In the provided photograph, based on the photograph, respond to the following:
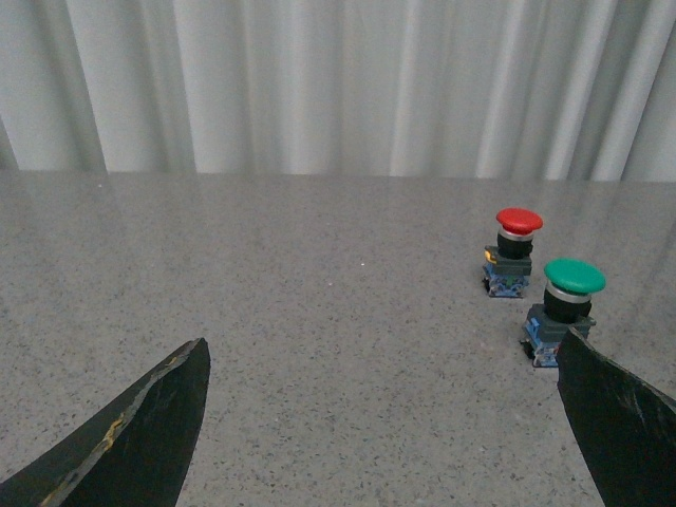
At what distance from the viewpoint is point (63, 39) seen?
62.9cm

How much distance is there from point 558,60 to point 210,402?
67.5cm

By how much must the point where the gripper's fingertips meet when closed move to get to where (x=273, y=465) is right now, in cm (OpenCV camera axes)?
(-4.6, 9.6, 13.7)

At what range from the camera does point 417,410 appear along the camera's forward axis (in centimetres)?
27.5

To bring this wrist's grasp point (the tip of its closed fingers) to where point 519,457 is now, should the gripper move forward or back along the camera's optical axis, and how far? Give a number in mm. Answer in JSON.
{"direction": "forward", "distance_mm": 144}

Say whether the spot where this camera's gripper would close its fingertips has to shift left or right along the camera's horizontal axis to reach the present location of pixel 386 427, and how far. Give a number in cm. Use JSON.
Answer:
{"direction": "right", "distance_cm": 2.1}

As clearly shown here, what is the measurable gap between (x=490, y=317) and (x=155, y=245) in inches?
14.22

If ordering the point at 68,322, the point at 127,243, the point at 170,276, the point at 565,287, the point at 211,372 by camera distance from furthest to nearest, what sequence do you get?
1. the point at 127,243
2. the point at 170,276
3. the point at 68,322
4. the point at 211,372
5. the point at 565,287

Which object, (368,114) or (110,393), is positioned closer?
(110,393)

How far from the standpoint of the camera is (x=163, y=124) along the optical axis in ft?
2.28

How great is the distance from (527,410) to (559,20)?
0.59 m

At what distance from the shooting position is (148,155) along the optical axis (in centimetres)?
70.4

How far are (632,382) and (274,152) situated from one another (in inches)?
26.53

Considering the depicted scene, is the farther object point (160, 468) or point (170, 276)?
point (170, 276)

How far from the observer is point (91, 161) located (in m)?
0.72

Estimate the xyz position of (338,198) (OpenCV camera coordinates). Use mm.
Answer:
(1, -89, 612)

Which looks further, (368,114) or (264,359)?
(368,114)

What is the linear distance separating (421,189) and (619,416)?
0.59 meters

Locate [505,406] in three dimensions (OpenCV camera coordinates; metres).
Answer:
(0.112, 0.097, 0.279)

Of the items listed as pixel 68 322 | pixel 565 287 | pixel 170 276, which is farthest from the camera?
pixel 170 276

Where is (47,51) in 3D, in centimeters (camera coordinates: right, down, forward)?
(-44.5, -31.9, 64.0)

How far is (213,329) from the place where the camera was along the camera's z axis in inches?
13.64

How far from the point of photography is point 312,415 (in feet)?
0.89

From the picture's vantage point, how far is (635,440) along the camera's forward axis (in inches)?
2.99

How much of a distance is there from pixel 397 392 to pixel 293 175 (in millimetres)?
485

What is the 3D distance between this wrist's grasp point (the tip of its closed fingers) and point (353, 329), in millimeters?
249

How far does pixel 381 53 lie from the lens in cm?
62.3
